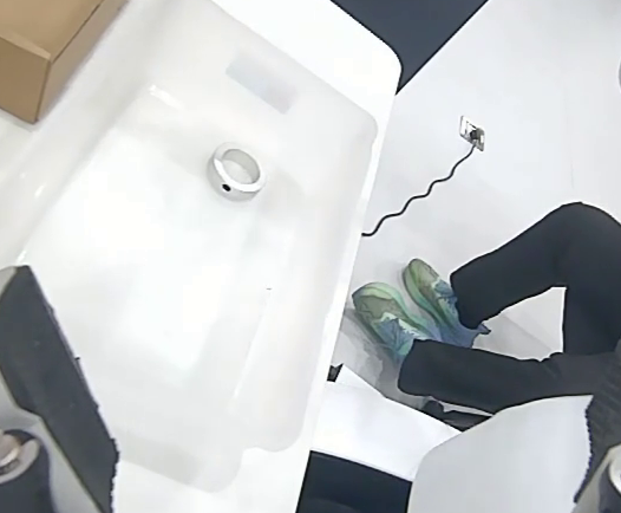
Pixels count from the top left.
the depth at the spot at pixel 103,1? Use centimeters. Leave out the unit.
42.5

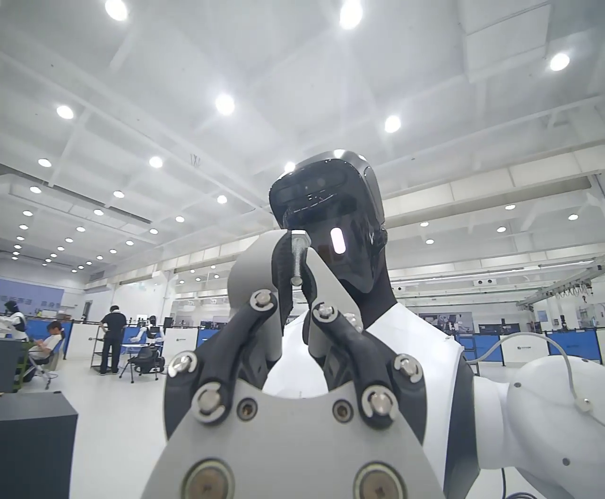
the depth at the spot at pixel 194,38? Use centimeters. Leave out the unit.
201.9

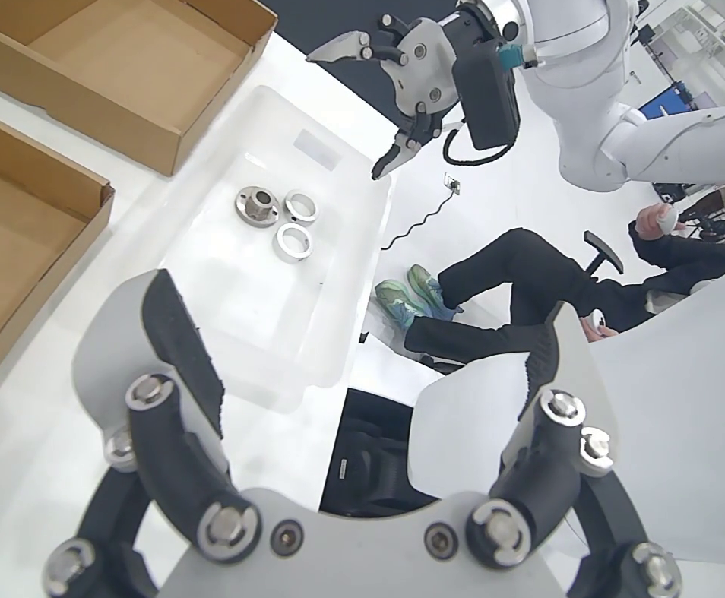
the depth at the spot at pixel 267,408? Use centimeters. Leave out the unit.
37.2

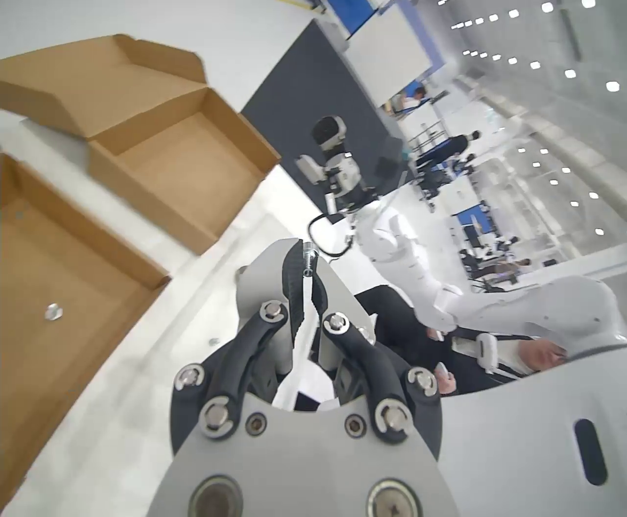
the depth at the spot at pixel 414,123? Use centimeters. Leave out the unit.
560.7

